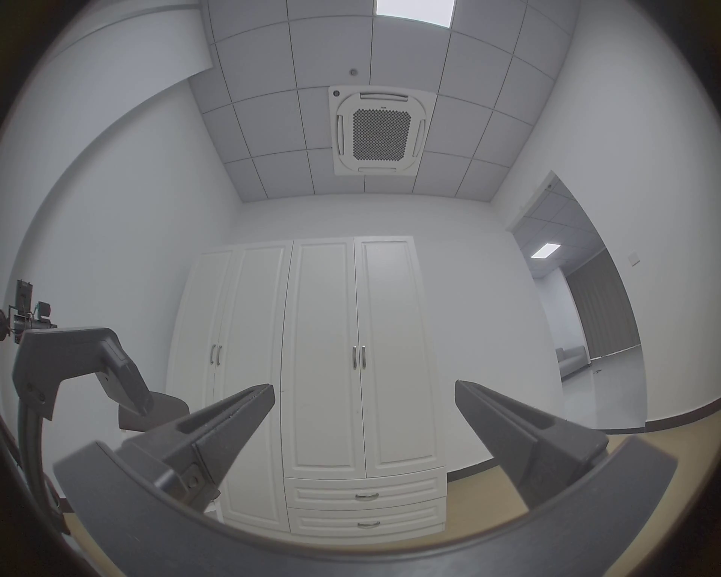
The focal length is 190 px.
Pixel (400, 450) sits 0.752 m from the camera.
Relative to the camera, pixel (434, 298) sits at a depth of 1.672 m.
The picture puts pixel (374, 213) at a depth of 2.112 m.
Seen from the camera, pixel (234, 281) lies at a depth of 1.093 m.
Relative to the camera, pixel (380, 159) sits at a depth of 1.807 m.
The distance separating pixel (380, 159) and pixel (234, 281) is roughly 1.802 m.
In camera coordinates, pixel (384, 257) has a depth of 1.189 m.
The distance from pixel (434, 298) to pixel (374, 213) is 1.155 m.
